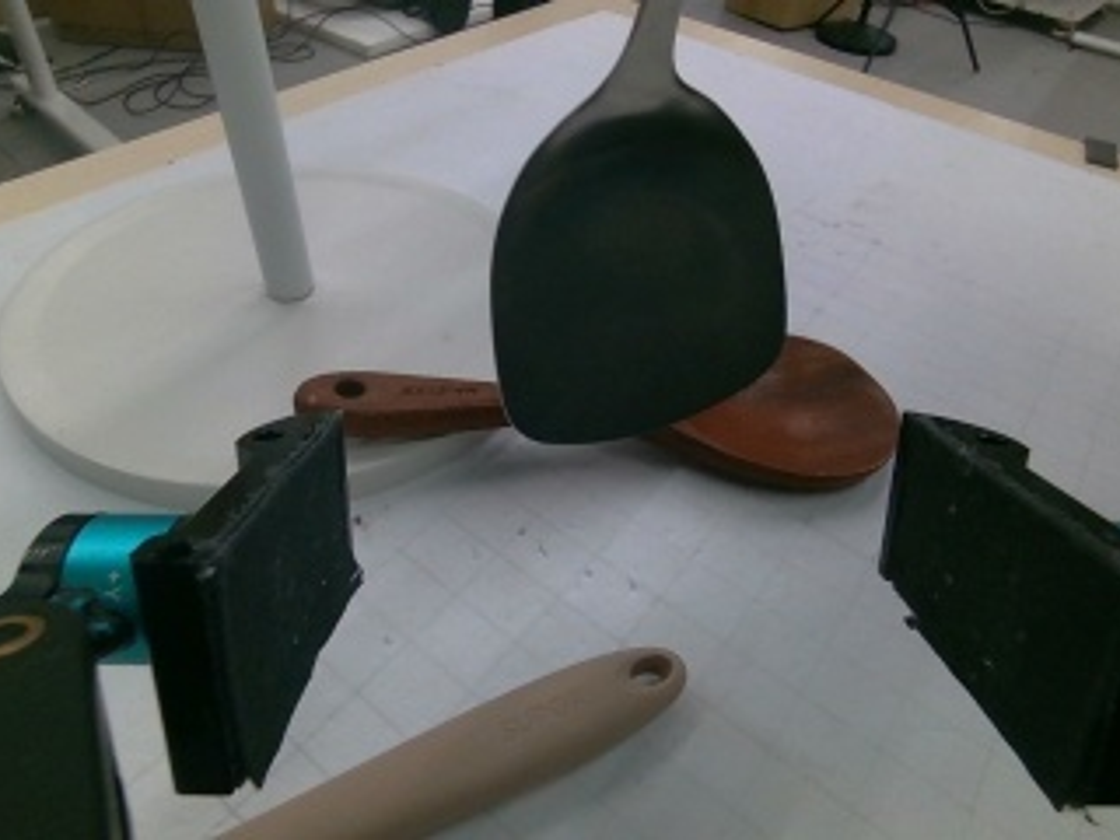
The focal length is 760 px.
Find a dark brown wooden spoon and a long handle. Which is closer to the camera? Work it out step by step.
Dark brown wooden spoon: at (803, 432), depth ≈ 27.4 cm
Long handle: at (390, 404), depth ≈ 24.1 cm
Depths: 24.1 < 27.4
Answer: long handle
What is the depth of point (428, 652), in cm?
21.3
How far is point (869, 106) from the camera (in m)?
0.53
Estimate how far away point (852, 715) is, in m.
0.21
